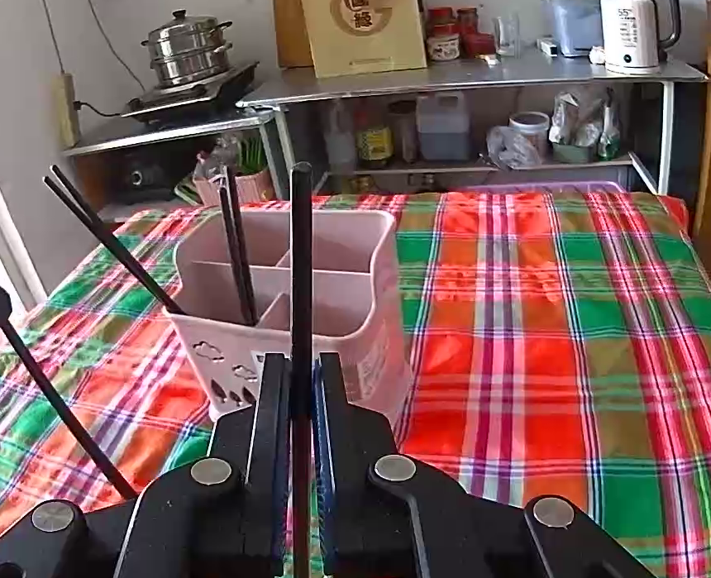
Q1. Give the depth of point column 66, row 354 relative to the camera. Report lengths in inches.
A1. Its depth is about 18.7 inches.

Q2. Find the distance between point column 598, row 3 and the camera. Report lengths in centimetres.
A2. It's roughly 108.3 centimetres from the lens.

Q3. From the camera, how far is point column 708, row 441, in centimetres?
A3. About 28.1 centimetres.

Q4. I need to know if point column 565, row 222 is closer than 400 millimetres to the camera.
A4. no

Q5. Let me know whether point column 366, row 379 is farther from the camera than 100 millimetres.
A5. yes

